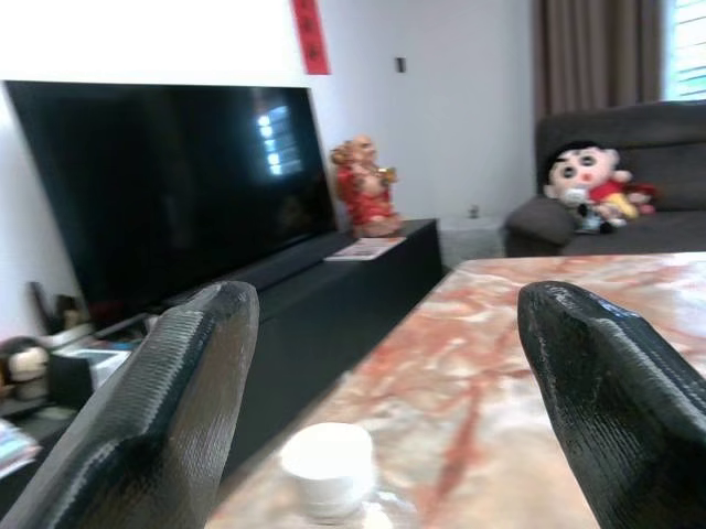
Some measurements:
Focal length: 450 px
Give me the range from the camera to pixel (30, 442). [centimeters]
Approximately 75.6 centimetres.
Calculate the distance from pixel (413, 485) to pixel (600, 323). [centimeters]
28.0 centimetres or so.
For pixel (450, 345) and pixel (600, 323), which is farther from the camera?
The farther one is pixel (450, 345).
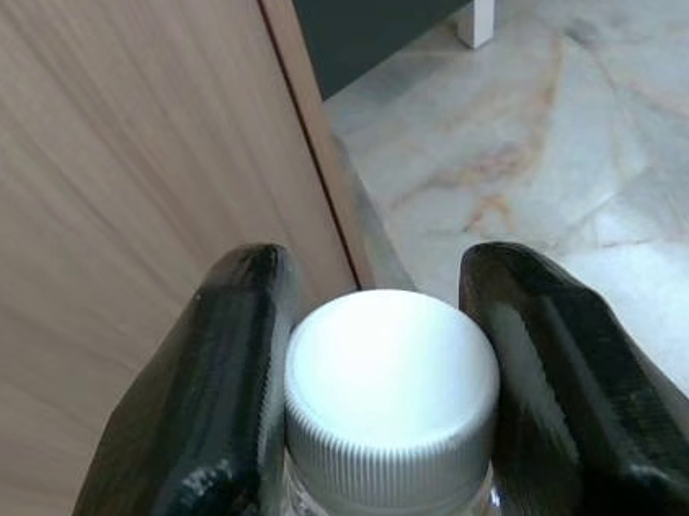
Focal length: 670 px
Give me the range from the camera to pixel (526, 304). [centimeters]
Approximately 7.5 centimetres.
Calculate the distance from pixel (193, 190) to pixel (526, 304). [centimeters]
34.3 centimetres or so.
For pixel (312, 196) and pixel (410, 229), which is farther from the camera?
The farther one is pixel (410, 229).
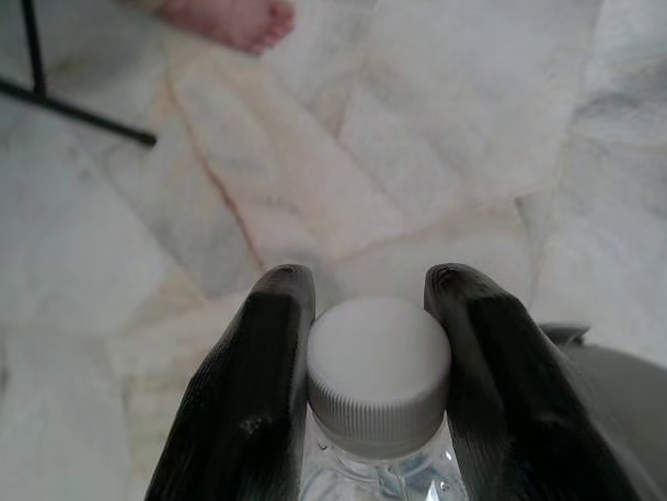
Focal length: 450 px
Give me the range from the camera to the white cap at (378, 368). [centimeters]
Approximately 7.8 centimetres.
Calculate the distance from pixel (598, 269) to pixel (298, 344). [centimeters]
64.6 centimetres or so.
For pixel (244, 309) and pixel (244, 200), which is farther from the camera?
The farther one is pixel (244, 200).
